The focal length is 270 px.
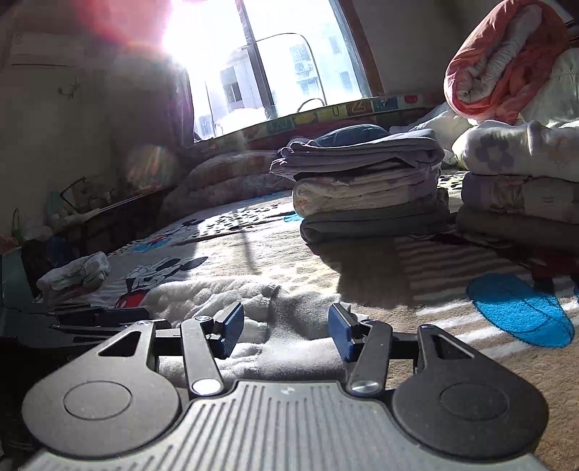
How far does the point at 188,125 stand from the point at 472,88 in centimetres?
166.9

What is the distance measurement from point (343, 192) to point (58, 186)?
6.602 feet

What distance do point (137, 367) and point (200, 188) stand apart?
4.998 ft

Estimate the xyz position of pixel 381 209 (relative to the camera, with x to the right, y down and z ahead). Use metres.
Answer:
(0.145, -0.053, 0.391)

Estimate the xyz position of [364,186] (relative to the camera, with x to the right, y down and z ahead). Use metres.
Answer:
(0.123, -0.091, 0.404)

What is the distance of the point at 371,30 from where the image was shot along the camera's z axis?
1270mm

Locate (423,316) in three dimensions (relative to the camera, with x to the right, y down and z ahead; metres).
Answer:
(0.120, 0.062, 0.209)

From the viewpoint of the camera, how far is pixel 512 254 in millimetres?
239

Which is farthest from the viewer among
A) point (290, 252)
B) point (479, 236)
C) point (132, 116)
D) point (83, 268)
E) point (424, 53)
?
point (132, 116)

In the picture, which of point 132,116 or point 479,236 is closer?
point 479,236

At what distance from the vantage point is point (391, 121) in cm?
144.0

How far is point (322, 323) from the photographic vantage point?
0.189 m

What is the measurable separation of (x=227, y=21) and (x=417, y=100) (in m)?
1.490

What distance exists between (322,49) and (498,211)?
176.3 centimetres

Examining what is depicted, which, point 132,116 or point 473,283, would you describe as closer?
point 473,283

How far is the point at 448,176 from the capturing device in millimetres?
718

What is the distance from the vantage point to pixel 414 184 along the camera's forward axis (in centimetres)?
36.7

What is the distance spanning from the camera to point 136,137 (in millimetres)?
1837

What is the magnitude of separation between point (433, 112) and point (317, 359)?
1543 millimetres

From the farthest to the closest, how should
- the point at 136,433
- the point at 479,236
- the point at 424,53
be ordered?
the point at 424,53 → the point at 479,236 → the point at 136,433

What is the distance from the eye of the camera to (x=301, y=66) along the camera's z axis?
1553mm

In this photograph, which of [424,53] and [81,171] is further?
[81,171]

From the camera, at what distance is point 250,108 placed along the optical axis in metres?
1.722
